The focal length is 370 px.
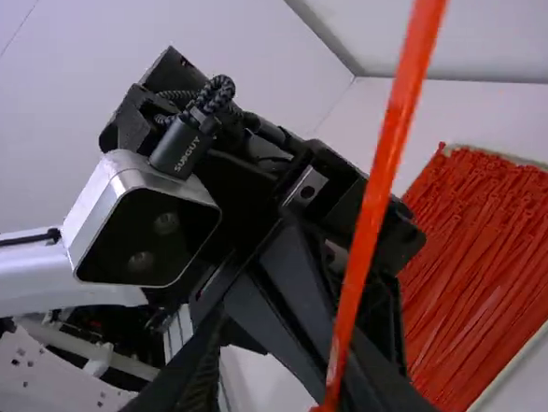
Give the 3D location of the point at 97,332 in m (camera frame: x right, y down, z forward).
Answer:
(-0.859, 0.614, 1.768)

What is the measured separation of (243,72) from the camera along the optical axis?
0.815 m

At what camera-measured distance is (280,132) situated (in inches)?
7.77

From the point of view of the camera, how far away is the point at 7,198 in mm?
744

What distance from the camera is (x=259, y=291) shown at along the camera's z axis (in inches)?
5.46

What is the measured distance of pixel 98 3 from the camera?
68.8 centimetres

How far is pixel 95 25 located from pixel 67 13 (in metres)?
0.049

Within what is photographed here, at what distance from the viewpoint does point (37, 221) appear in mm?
777

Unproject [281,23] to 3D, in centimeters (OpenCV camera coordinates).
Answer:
(1.7, -40.5, 81.2)

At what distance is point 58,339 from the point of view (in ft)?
3.489

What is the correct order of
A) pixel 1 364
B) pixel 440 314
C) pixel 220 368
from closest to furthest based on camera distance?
pixel 1 364, pixel 440 314, pixel 220 368

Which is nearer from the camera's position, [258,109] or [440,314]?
[440,314]

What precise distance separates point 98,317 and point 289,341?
1940 mm

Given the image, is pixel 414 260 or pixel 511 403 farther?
pixel 414 260

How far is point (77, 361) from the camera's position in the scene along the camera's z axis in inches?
43.52

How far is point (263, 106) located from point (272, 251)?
755 millimetres

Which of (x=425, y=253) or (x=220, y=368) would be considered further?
(x=220, y=368)

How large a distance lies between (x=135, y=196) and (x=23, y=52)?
2.492ft

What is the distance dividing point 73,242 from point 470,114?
598 millimetres

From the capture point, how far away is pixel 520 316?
0.356 m

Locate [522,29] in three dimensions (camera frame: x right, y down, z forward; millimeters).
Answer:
(322, -229, 470)

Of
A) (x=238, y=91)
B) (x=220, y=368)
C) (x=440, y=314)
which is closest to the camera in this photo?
(x=440, y=314)

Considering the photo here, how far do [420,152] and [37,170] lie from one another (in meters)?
0.739
